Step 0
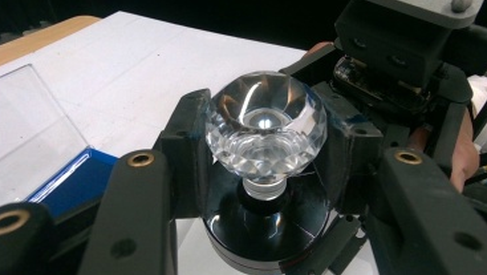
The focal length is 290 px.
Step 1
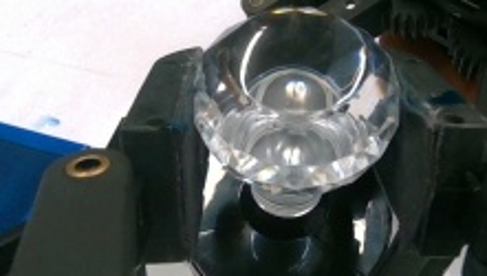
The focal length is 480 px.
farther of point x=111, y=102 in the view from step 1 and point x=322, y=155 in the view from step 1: point x=111, y=102 in the view from step 1
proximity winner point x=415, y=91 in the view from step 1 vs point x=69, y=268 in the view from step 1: point x=69, y=268 in the view from step 1
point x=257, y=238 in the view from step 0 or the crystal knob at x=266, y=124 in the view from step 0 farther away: point x=257, y=238 in the view from step 0
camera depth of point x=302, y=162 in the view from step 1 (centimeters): 8
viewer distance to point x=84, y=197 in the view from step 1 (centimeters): 7
